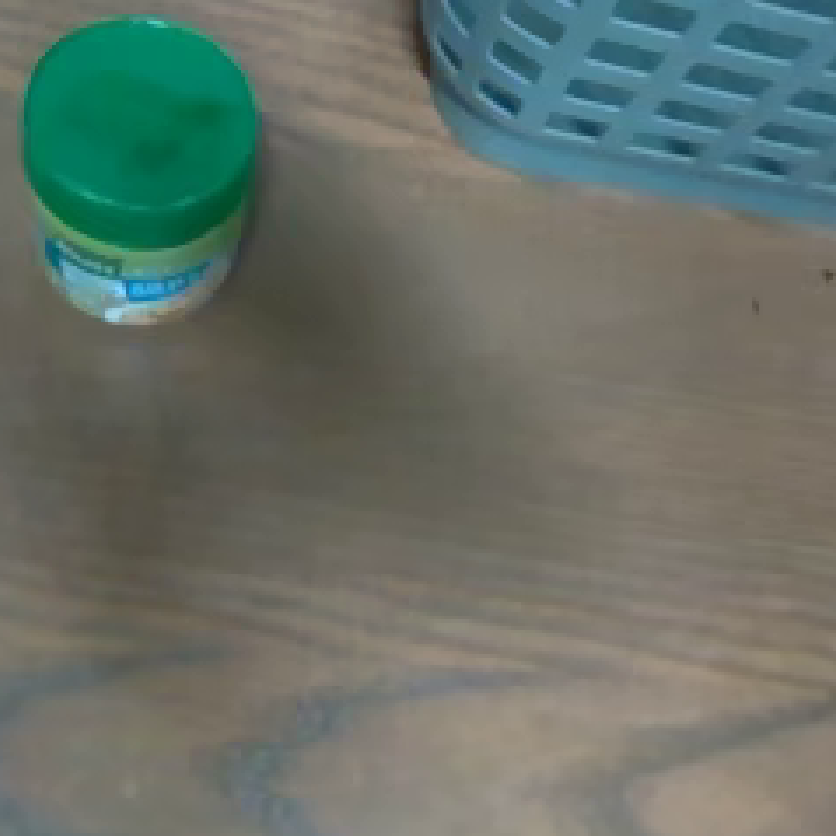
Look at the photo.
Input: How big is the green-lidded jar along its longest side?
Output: Around 95 millimeters, longest side.
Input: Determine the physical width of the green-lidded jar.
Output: It measures about 62 millimeters.
